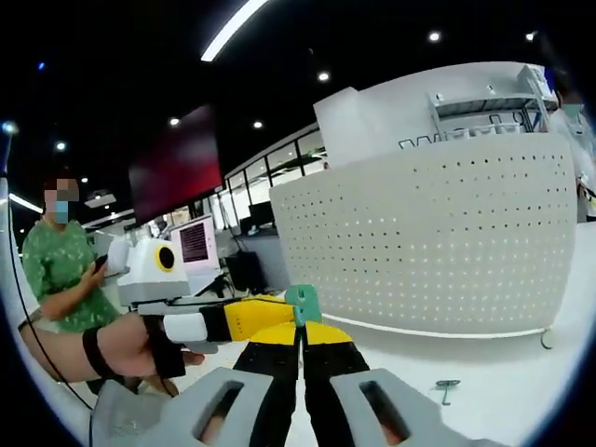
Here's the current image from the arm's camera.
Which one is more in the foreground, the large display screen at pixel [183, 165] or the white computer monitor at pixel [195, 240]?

the large display screen

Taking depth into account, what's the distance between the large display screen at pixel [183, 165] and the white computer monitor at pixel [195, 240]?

33.5 centimetres

